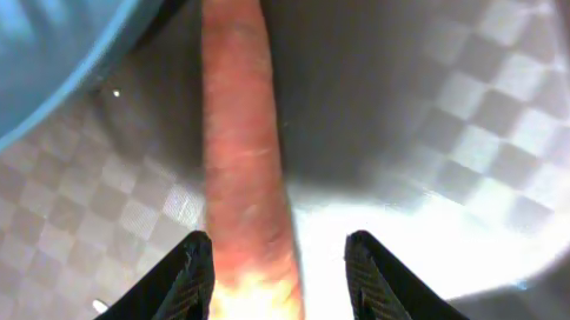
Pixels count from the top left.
- How deep is the brown tray at (449, 80) relative to the fingertips, in the gripper's pointing direction? I need it in meters.
- 0.039 meters
- How far sideways must you move the gripper to be aligned with the brown tray at (449, 80)? I need it in meters.
- 0.054 meters to the right
- Where does the orange carrot at (243, 115) sit laterally compared with the fingertips? I need it in meters.
- 0.008 meters to the left
- Camera frame question: should the TCP go up or down to point at the brown tray at (449, 80)?
- up
